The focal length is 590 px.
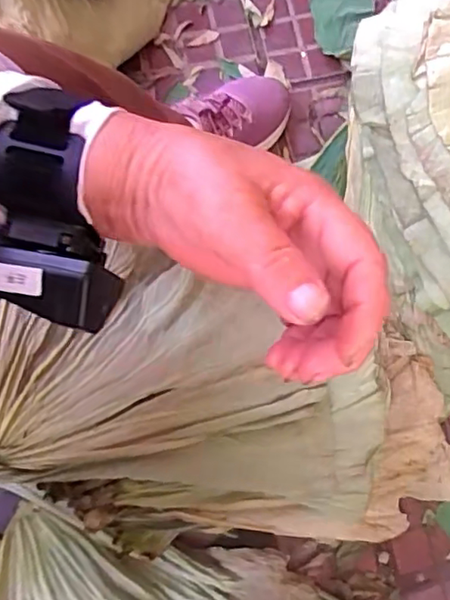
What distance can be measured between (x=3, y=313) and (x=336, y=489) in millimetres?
364

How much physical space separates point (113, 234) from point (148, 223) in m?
0.029

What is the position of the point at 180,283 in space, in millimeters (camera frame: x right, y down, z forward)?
(-41, -19, 644)

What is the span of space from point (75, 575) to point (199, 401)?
219 millimetres

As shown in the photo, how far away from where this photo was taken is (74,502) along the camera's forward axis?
0.591 metres

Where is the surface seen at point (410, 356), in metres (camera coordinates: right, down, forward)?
(0.206, 0.062, 0.627)

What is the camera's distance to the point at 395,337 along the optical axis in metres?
0.629

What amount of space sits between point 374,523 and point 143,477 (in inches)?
9.53

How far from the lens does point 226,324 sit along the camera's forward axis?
0.627 m

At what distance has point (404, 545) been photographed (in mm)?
638

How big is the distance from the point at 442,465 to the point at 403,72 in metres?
0.427

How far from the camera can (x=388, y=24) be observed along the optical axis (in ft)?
1.888

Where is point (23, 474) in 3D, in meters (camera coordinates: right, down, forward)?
(-0.169, 0.152, 0.575)

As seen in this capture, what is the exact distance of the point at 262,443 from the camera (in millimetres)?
581

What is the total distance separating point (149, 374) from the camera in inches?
24.33

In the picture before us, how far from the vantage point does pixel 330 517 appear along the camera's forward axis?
0.610 meters

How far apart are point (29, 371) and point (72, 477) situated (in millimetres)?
118

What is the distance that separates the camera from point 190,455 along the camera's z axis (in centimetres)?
57.7
